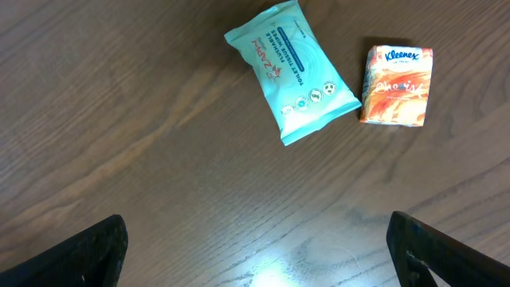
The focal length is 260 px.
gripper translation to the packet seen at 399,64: right: 13.6 centimeters, up: 3.7 centimeters, forward: 17.6 centimeters
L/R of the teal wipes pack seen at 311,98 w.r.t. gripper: right
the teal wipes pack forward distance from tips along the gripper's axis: 17.5 centimeters
